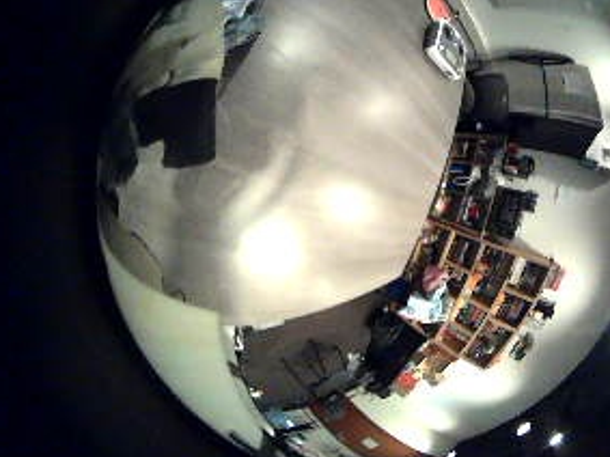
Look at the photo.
Query: Please tell me the depth of the spot at pixel x=266, y=208 as seen from the camera. (Unit: centimetres) Roughly is fine. Number only.
Result: 27
Query: Looking at this photo, what's the depth of the spot at pixel x=522, y=216? (Unit: centimetres) Roughly is fine. Number only.
Result: 63
Query: Tell me which of the spot at pixel x=438, y=130 and the spot at pixel x=305, y=87 is more distant from the lens.
Result: spot at pixel x=438, y=130
Query: Is distance camera to the spot at pixel x=373, y=287 smaller than 19 centimeters?
Result: No
Query: Say the depth of the spot at pixel x=414, y=264. (Unit: centimetres) Roughly is fine. Number only.
Result: 173
Query: From the camera, how far is the spot at pixel x=397, y=317? (Unit: centimetres) Roughly is fine. Number only.
Result: 188
Query: How far from the spot at pixel x=397, y=317 is the spot at pixel x=373, y=287? (Unit: centimetres) Roughly is fine. Number only.
Result: 202
